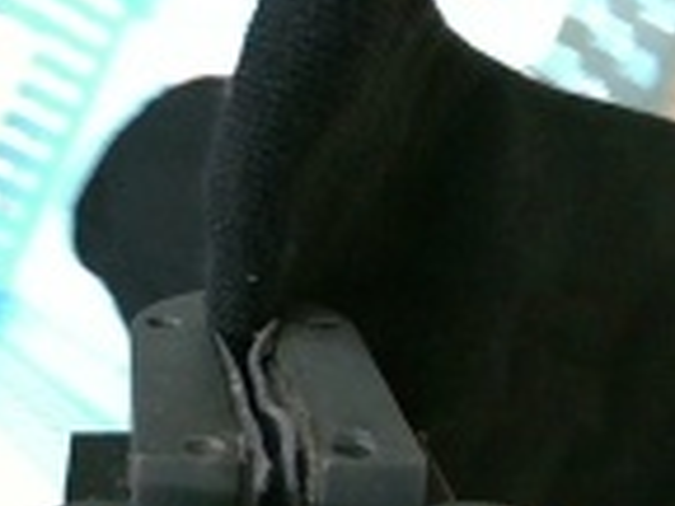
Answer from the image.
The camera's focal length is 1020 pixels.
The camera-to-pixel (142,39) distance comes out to 0.47 m.
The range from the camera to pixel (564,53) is 0.25 m.
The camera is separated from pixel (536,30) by 0.23 m.
